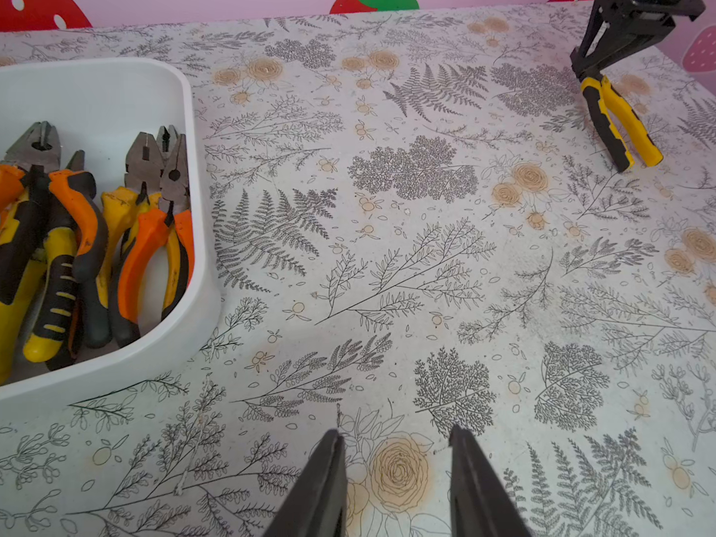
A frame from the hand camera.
<question>is the white plastic storage box at (106,99) on the left or right of the robot's hand in this shot?</question>
<answer>left</answer>
<question>To bring the pliers at (165,224) over to the white plastic storage box at (106,99), does the robot need to move it down or up in the image?</question>
<answer>up</answer>
<question>is the pliers at (165,224) sitting to the left of the fingers?</question>
<answer>yes</answer>
<question>In the direction the gripper is pointing, would moving 300 mm take the fingertips beyond the pliers at (165,224)?</question>
<answer>yes</answer>
